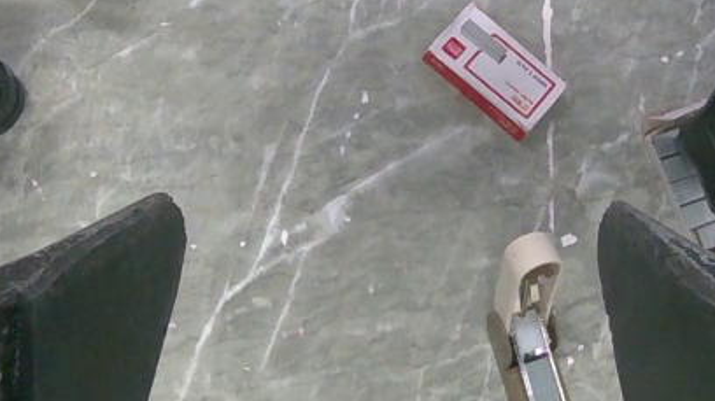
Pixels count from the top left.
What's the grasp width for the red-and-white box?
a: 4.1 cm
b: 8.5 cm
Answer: a
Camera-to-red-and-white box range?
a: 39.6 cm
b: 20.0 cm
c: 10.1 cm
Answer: a
